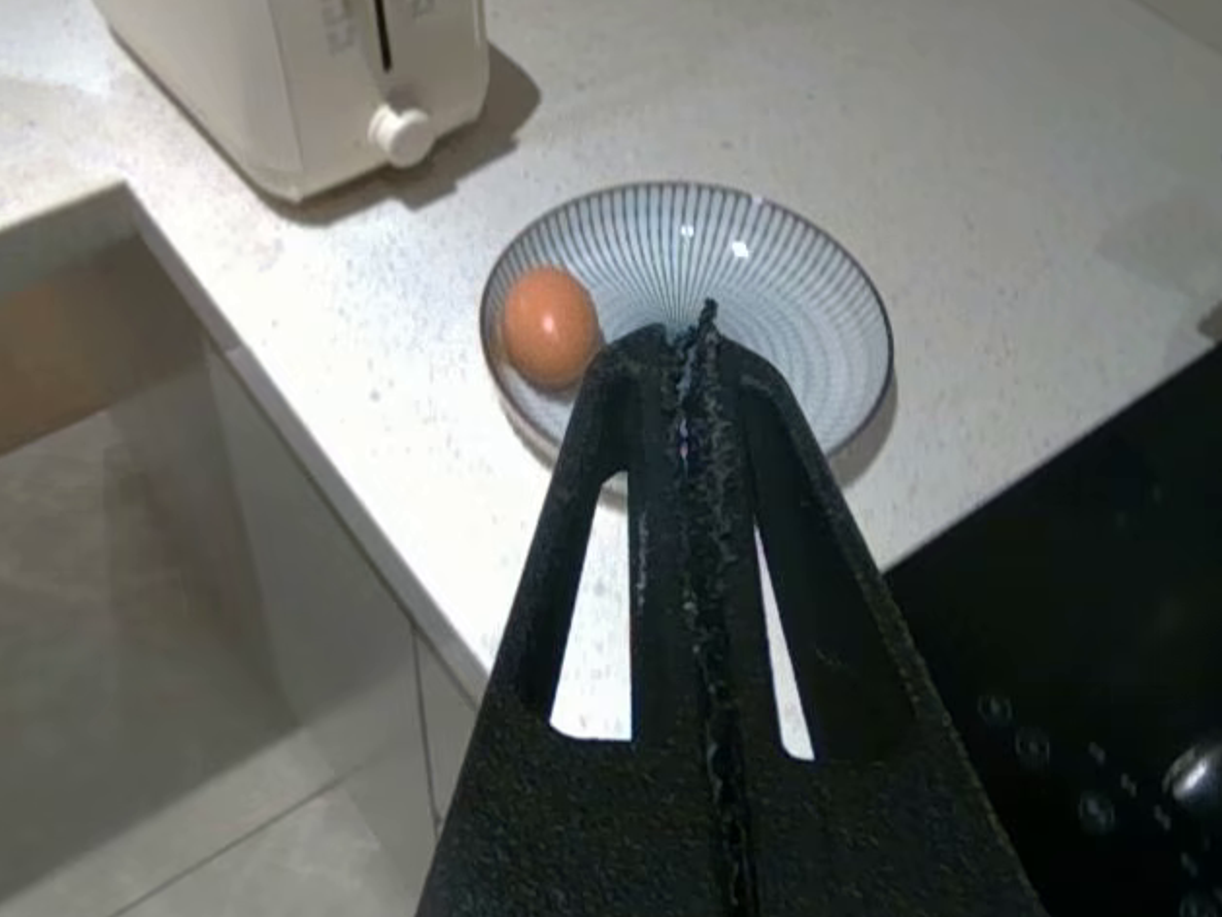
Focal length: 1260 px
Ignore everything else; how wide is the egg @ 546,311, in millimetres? roughly 41 millimetres
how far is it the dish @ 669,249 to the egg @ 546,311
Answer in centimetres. roughly 9.7 centimetres
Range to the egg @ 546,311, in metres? 0.528 metres, roughly.
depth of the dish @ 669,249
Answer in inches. Depth: 23.5 inches.
